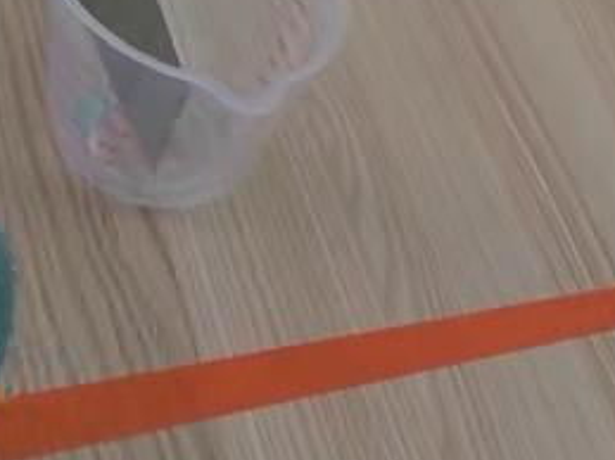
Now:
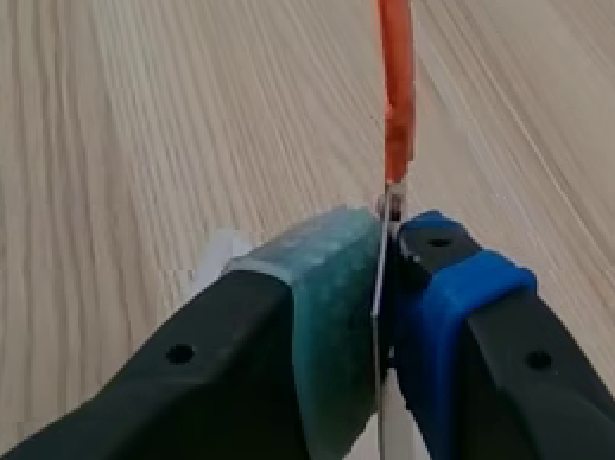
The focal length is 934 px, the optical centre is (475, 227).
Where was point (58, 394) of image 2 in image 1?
out of view
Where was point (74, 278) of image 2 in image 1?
out of view
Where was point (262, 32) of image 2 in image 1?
out of view
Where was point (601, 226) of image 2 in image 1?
out of view
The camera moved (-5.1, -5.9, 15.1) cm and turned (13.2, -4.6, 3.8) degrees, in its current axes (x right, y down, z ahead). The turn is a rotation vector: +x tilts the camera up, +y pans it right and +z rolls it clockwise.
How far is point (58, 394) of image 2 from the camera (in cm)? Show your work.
In image 1: out of view, so can't triangulate
Depth by eye ≈ 24.2 cm
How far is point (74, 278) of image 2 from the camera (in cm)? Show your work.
In image 1: out of view, so can't triangulate
Depth by eye ≈ 26.9 cm
